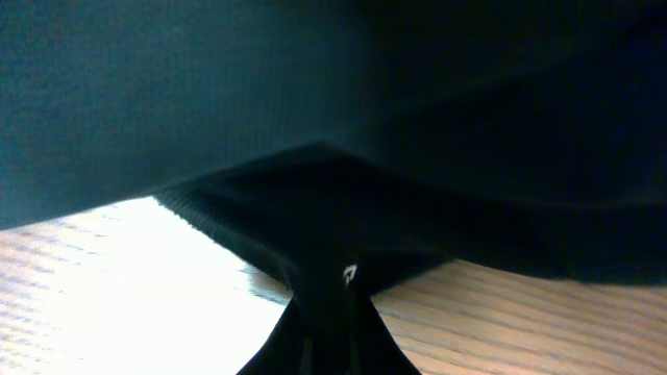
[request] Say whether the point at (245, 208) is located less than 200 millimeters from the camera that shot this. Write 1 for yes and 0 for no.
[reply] 1
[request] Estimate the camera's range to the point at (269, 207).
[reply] 97 millimeters
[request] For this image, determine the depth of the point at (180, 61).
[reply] 80 millimeters
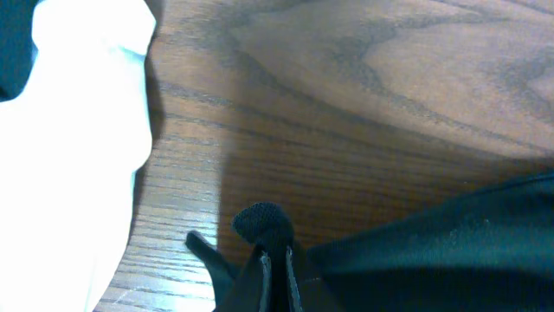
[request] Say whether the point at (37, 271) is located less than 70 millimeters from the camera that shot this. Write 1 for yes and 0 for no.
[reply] 0
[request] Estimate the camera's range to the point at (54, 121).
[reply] 141 millimeters
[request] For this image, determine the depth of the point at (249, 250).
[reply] 180 millimeters
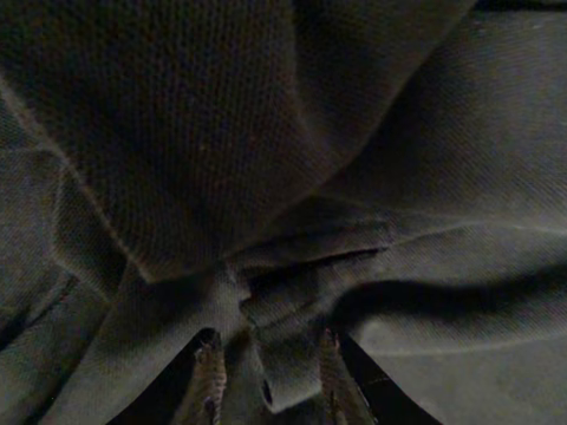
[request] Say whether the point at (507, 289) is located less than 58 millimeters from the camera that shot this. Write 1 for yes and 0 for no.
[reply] 0
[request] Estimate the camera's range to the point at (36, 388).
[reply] 112 millimeters
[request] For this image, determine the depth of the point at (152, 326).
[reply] 106 millimeters
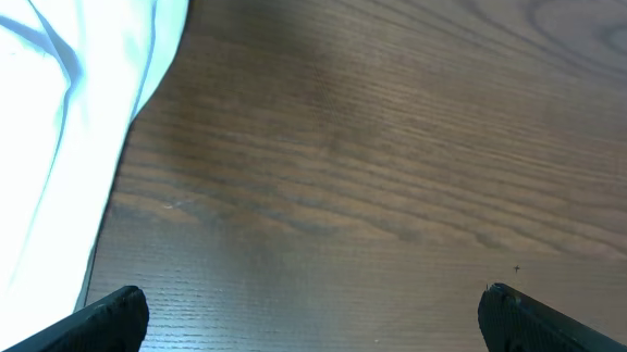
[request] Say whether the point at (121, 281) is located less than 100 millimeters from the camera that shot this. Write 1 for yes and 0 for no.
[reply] 0
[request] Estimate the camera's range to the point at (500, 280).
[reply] 324 millimeters
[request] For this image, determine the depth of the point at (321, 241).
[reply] 281 millimeters
